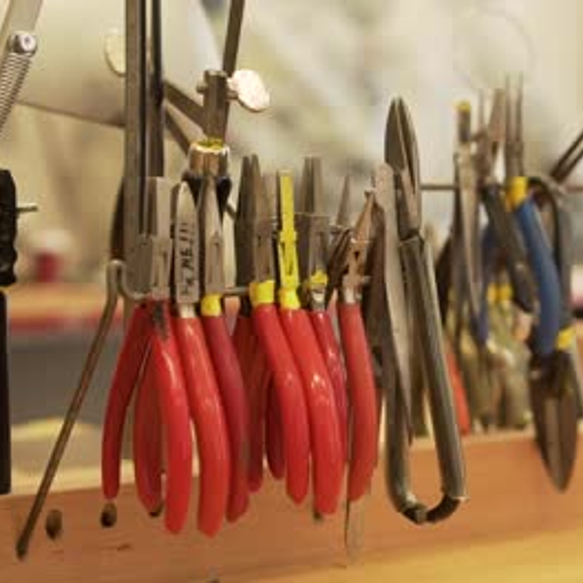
- longest dimension the needle nose pliers at [270, 338]
[A] 9.4 cm [B] 14.7 cm [C] 6.1 cm
- B
- longest dimension the red handled pliers at [155, 378]
[A] 8.6 cm [B] 13.6 cm
- B
- longest dimension the hanging tool at [409, 325]
[A] 3.8 cm [B] 39.5 cm [C] 18.0 cm [D] 8.2 cm
- C
- Do you know how wide the metal rod at [73, 405] is?
- 0.5 cm
- What's the as-the-crow-flies distance from the needle nose pliers at [270, 338] to the metal rod at [73, 405]?
[A] 25.7 cm [B] 5.5 cm [C] 15.4 cm [D] 9.2 cm
- D
- How far is the hanging tool at [409, 325] to the red handled pliers at [155, 378]?
[A] 11.5 cm [B] 22.9 cm
- A
- Work out how far the metal rod at [73, 405] is from the camera's viewpoint.
[A] 162.1 cm [B] 82.4 cm
- B
